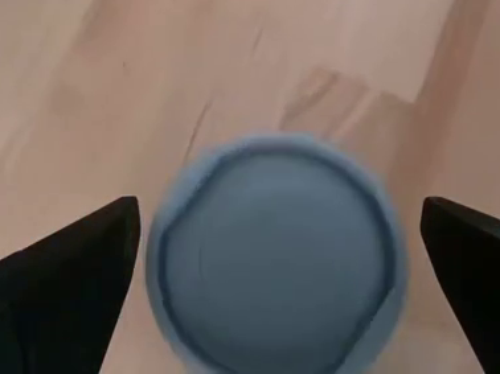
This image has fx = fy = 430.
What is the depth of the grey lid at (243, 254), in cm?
10.9
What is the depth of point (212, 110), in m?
0.173
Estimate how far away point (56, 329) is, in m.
0.067
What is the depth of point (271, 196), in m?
0.115
